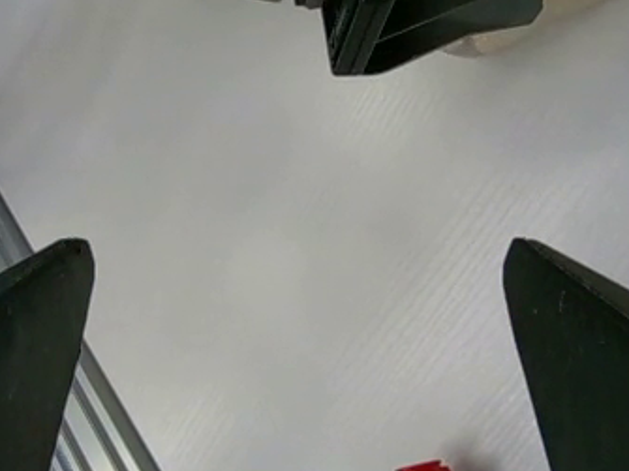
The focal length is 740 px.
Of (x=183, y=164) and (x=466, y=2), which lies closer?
(x=466, y=2)

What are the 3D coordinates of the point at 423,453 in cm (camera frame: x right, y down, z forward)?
(5.0, 9.9, 34.9)

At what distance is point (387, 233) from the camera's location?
0.370 meters

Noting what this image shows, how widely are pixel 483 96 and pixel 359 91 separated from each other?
0.239ft

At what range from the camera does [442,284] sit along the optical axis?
34.8 centimetres

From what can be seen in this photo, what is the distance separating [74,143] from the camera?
0.558 m

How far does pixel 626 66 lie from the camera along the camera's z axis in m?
0.299

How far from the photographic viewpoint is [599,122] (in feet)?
0.999

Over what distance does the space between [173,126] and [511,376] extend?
273 mm

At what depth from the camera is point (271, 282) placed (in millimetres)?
417

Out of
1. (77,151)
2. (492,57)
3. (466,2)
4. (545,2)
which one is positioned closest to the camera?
(466,2)

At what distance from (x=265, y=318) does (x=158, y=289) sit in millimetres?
97

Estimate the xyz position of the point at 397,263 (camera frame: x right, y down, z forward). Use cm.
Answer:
(4.0, 1.3, 36.4)

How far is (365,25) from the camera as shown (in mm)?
231

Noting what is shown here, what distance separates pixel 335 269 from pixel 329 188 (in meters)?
0.043

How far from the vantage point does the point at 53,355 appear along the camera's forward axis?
5.19 inches

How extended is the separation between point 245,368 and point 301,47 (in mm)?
186

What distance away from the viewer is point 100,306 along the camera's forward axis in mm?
518

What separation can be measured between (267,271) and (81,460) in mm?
214

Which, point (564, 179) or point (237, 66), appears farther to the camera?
point (237, 66)

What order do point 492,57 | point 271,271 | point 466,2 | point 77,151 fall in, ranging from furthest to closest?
point 77,151, point 271,271, point 492,57, point 466,2

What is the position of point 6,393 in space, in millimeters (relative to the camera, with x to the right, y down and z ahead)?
(-46, 24, 112)

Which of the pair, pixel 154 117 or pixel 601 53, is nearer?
pixel 601 53
